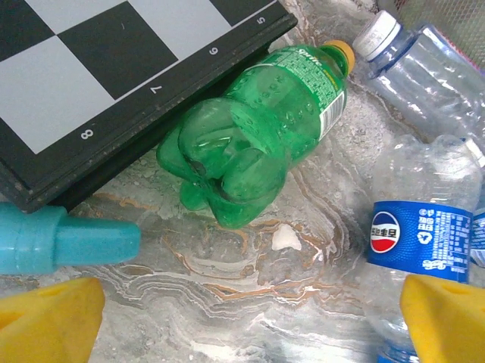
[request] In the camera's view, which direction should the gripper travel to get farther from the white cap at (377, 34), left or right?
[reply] Left.
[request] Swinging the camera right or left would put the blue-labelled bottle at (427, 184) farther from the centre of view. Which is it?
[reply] Left.
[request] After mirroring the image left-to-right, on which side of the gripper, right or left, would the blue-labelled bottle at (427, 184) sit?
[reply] Left.
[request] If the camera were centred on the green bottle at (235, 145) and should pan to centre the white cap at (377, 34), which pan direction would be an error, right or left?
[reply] Left.
